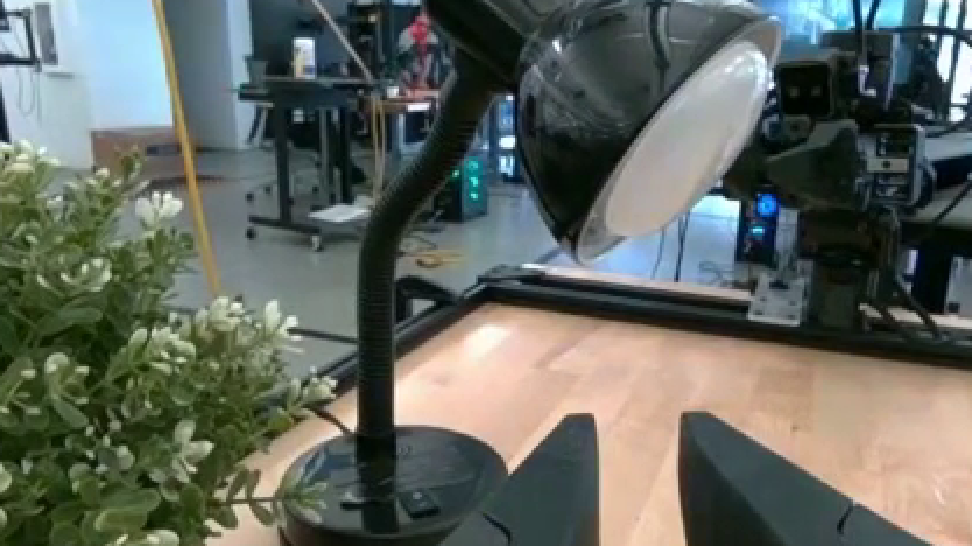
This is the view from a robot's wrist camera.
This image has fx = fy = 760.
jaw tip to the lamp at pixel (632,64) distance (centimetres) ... 20.4
